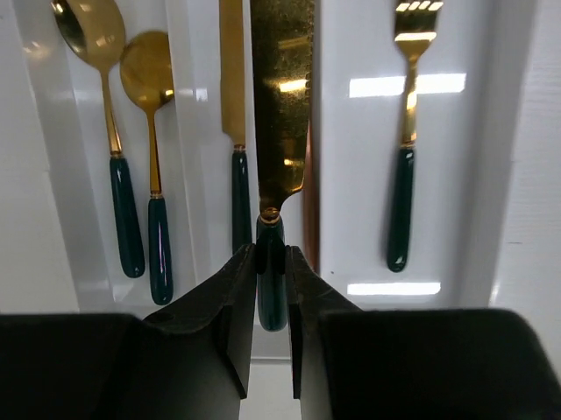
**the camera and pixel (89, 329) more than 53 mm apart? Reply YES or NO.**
NO

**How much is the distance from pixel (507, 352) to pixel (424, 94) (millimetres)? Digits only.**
207

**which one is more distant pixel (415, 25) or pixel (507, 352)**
pixel (415, 25)

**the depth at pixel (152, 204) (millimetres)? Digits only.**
225

